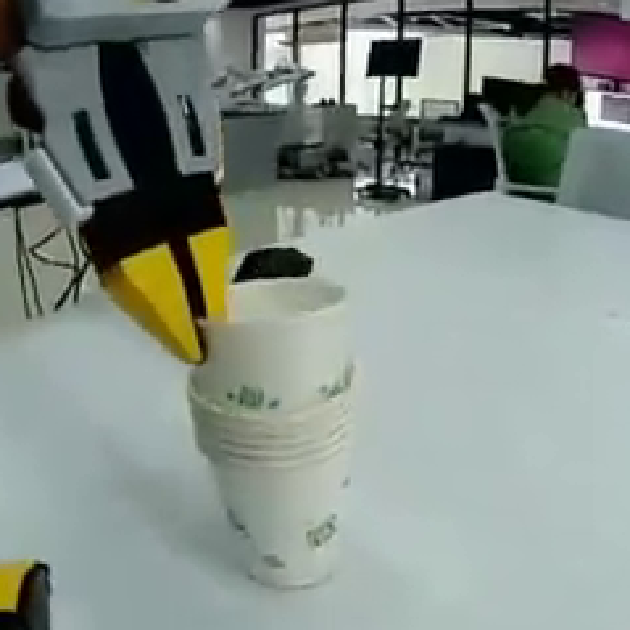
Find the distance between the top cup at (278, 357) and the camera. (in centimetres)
20.2cm
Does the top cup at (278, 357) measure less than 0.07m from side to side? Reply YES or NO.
YES
